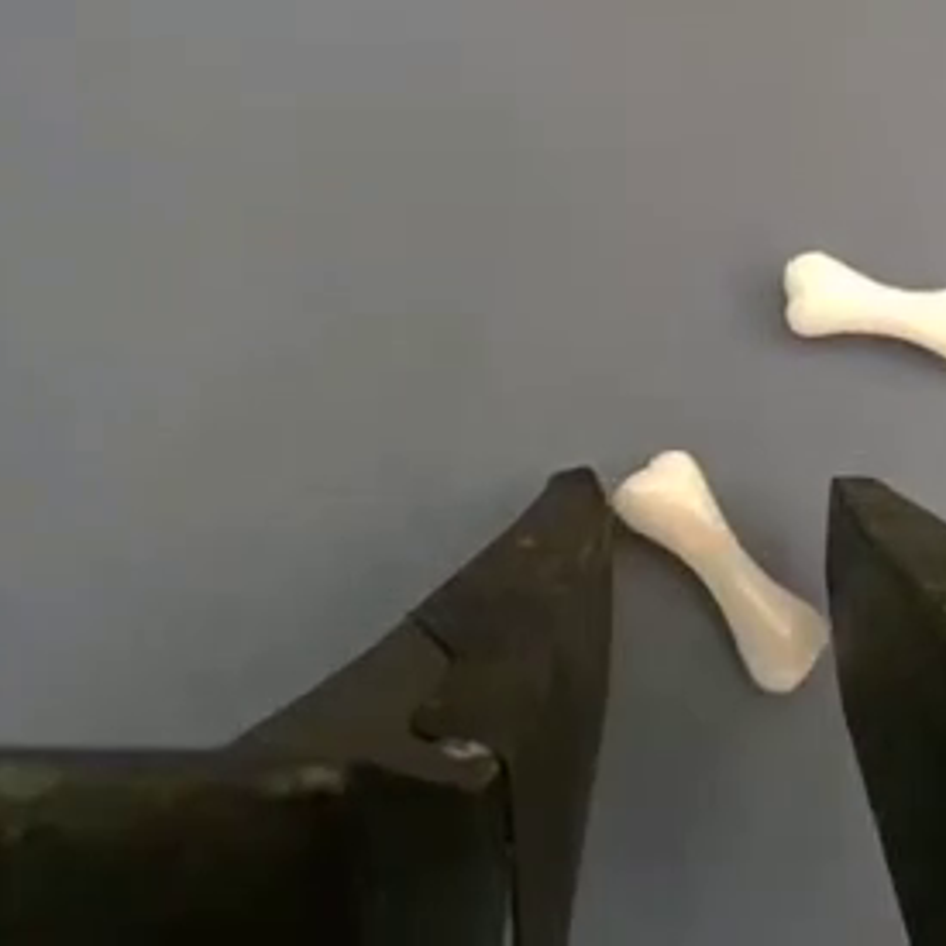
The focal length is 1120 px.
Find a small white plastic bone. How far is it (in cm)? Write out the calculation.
Position in the image: (665, 500)
Edge pixels: (645, 473), (807, 670)
Apparent size = √((807 - 645)² + (670 - 473)²) = 255 px
Actual size ≈ 2.5 cm
Distance from the camera = focal length × actual size / apparent size = 1120 × 2.5 / 255 = 11.0 cm
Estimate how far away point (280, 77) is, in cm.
12.0
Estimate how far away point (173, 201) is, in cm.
11.2
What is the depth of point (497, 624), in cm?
7.3
